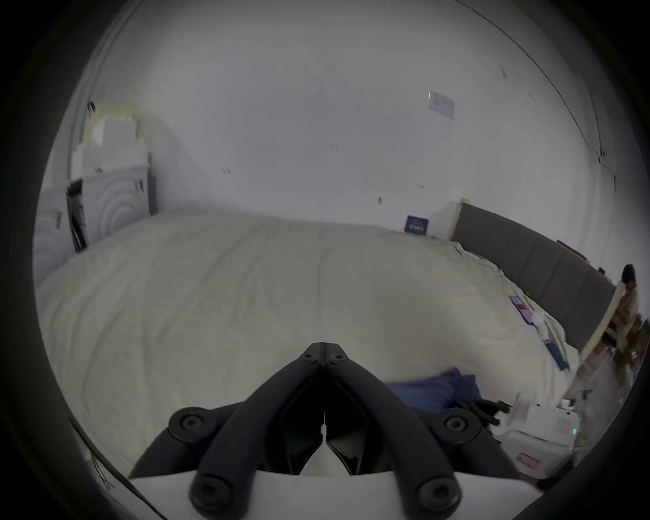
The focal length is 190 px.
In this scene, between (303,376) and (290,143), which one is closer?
(303,376)

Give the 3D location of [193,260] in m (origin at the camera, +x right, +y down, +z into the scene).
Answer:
(-0.396, 0.000, 0.490)

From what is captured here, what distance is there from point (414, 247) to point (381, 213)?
1.255 ft

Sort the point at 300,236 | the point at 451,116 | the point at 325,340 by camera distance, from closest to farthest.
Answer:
1. the point at 325,340
2. the point at 300,236
3. the point at 451,116

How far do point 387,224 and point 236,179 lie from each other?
101.1 centimetres

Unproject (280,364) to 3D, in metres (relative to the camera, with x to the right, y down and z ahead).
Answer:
(-0.073, 0.168, 0.276)

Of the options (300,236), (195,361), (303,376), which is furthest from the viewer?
(300,236)

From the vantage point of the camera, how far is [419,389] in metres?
0.250

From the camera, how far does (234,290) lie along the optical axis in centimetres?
41.4

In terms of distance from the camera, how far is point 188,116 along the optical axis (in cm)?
81.0

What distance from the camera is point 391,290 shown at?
519 mm

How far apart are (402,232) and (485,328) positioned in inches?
32.33

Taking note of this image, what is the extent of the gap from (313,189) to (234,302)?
89.4cm

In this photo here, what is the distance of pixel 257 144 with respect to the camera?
0.958 metres

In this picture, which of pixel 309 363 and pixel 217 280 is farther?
pixel 217 280

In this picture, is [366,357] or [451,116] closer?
[366,357]

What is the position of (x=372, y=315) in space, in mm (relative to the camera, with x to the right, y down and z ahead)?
(106, 124, 418)

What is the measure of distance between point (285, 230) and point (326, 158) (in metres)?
0.522

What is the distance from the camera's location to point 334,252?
698 mm

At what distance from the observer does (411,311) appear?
44.4cm

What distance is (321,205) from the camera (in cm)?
114.1

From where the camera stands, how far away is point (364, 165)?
1044 millimetres

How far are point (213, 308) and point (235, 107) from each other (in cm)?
118.4
